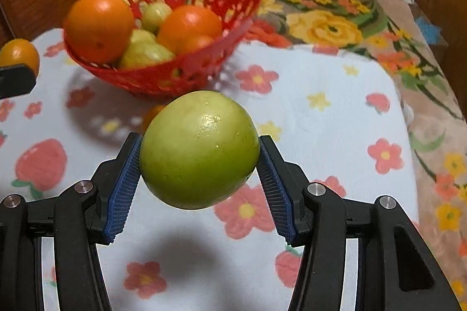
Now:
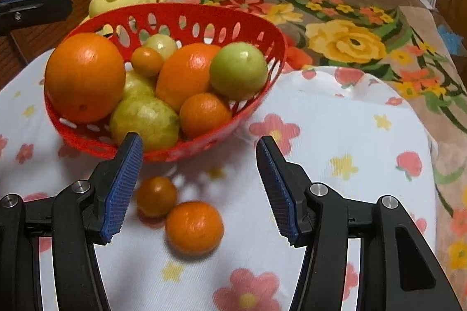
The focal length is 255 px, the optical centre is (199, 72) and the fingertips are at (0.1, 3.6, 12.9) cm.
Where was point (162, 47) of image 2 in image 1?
[160, 11]
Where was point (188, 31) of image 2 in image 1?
[181, 1]
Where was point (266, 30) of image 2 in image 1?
out of view
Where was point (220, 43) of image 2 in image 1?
[209, 8]
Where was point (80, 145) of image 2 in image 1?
[97, 74]
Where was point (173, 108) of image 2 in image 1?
[172, 51]
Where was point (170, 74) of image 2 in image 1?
[168, 28]
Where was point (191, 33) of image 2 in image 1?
[184, 2]
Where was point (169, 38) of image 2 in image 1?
[166, 5]
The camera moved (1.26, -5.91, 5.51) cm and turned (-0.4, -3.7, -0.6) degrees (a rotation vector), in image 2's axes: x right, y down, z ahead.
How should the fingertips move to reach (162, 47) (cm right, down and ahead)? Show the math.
Same point in image 1: (160, 11)
Lens distortion: small
Without the rotation = (160, 11) rotated by (0.4, 3.7, 0.6) degrees = (177, 9)
Parallax in y = 9 - 47 = -38 px
Pixels from centre = 9 - 72 = -63 px
Depth = (focal length * move down - pixels from centre * move ahead) / parallax = (255 * (-5.91) - (-63) * 5.51) / (-38) = (-1507.05 - (-347.13)) / (-38) = -1159.92 / (-38) = 30.5 cm
Right of the camera = (x - centre x) * depth / focal length = (162 - 199) * 30.5 / 255 = -4.4 cm
Down from the camera = (y - centre y) * depth / focal length = (47 - 72) * 30.5 / 255 = -3.0 cm
Offset = (right, down, depth) - fingertips = (-4.4, -3.0, 30.5) - (0.1, 3.6, 12.9) = (-4.5, -6.6, 17.6) cm
Is that point where the fingertips would close? no
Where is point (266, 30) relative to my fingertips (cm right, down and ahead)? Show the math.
Same point in image 1: out of view, so can't triangulate
Depth: about 25.1 cm
Right of the camera: about 6.8 cm
Down from the camera: about -4.3 cm
Offset = (right, down, depth) - fingertips = (6.8, -4.3, 25.1) - (0.1, 3.6, 12.9) = (6.7, -7.9, 12.2) cm
Is that point where the fingertips would close? no
